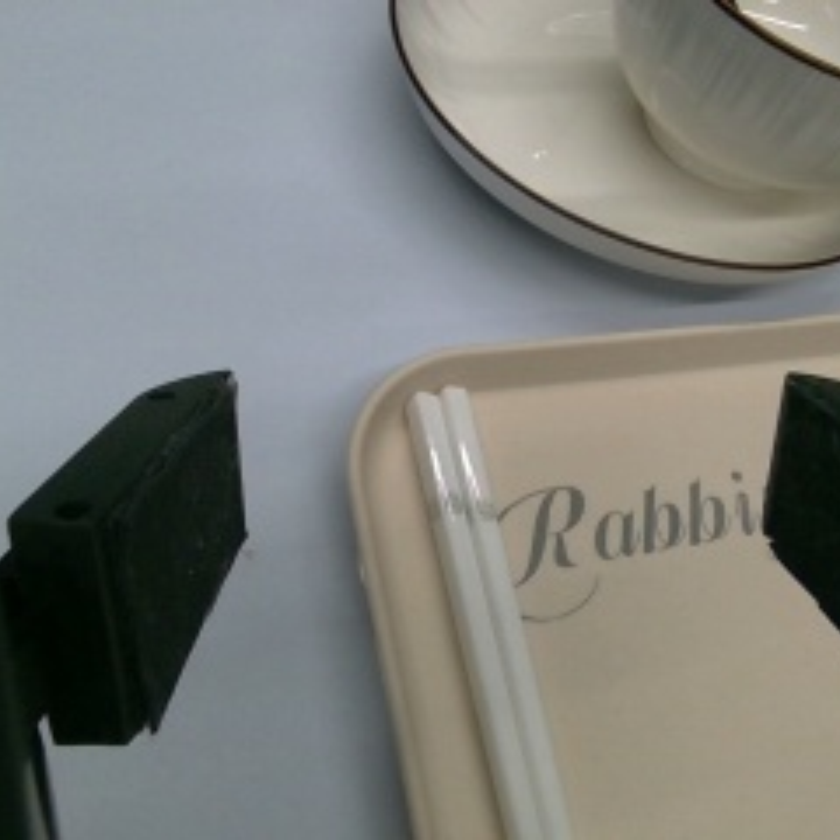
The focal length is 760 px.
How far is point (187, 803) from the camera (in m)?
0.14
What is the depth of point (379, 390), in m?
0.18
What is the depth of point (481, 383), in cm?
19.9
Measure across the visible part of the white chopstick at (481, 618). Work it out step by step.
Real size ≈ 1.4 cm
Endpoints: (455, 625), (516, 610)
Size in the image = sqrt((516 - 455)^2 + (625 - 610)^2) = 63 px
